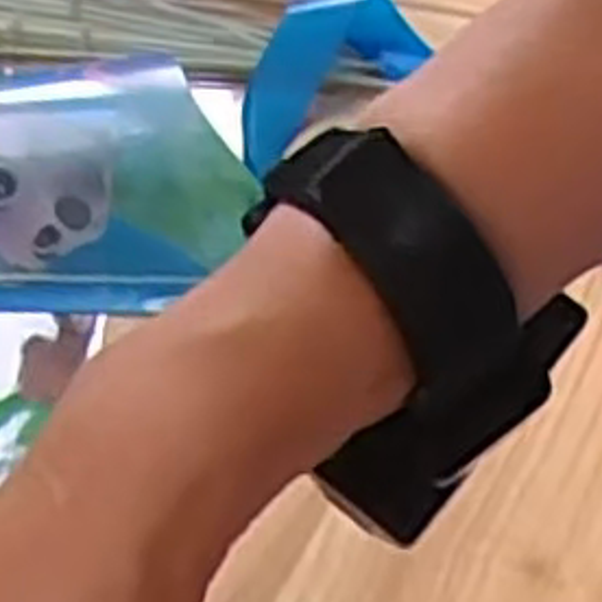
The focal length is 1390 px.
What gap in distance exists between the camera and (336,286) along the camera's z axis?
0.253 meters

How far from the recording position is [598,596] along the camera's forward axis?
0.401 metres

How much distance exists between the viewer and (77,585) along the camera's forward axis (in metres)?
0.247

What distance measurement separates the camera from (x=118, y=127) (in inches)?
19.07

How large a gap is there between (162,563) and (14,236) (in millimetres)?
246

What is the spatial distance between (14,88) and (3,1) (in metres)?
0.076

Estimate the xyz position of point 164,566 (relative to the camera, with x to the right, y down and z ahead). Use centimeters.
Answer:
(-2.4, 4.6, 24.7)

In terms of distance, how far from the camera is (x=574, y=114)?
0.858ft

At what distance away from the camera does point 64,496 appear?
0.253m

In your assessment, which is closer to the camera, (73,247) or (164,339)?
(164,339)

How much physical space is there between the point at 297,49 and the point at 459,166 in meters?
0.299

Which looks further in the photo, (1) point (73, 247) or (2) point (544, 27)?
(1) point (73, 247)

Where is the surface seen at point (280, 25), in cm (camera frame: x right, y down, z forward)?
(-0.8, -11.0, 54.8)

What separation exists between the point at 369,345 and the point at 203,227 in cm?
21.8

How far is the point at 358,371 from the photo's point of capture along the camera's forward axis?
258 mm

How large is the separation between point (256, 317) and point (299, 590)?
166 mm

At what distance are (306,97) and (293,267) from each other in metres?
0.295

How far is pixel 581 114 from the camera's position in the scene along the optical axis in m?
0.262

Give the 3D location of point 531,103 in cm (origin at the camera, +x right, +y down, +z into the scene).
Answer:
(4.3, -3.7, 26.1)

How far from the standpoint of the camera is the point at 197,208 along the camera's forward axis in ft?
1.531

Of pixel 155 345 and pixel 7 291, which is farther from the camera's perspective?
pixel 7 291
